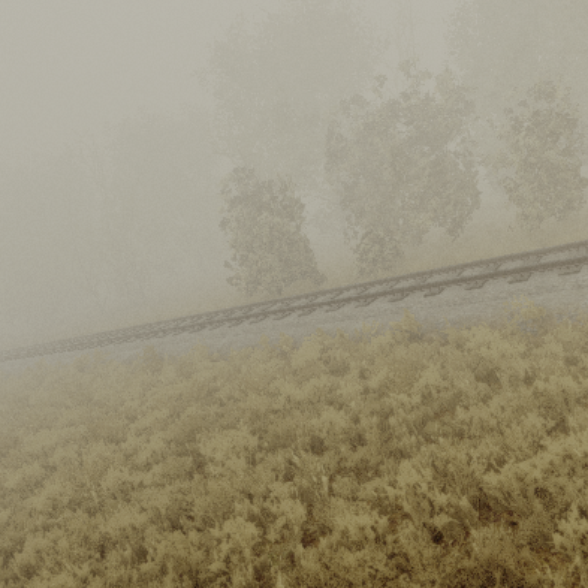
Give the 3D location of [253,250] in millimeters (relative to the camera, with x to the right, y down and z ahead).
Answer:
(-1738, -1945, 21085)

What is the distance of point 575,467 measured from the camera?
4965 mm

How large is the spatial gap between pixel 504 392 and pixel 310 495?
3.15 meters

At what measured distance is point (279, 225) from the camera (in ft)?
61.9

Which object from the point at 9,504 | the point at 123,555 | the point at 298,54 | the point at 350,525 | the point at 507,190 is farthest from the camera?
the point at 298,54

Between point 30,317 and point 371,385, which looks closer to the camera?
point 371,385

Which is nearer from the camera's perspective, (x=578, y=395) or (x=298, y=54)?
(x=578, y=395)

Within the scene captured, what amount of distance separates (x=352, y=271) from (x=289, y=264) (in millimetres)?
2626

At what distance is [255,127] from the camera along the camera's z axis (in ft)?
94.6

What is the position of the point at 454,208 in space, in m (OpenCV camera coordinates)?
(6.18, -3.31, 18.04)

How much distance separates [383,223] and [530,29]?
11.2 m

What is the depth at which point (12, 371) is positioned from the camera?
23.7 meters

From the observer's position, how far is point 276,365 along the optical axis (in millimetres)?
11820

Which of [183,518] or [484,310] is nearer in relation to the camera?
[183,518]

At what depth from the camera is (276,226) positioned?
19.8m

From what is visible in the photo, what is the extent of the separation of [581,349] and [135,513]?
6.81 m

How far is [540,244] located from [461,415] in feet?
37.0

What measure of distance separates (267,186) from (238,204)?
69.4 inches

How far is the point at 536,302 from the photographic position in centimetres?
895

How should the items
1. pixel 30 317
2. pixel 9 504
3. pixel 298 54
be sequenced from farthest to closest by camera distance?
1. pixel 30 317
2. pixel 298 54
3. pixel 9 504

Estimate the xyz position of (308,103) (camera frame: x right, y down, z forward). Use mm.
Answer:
(1054, -12876, 31909)
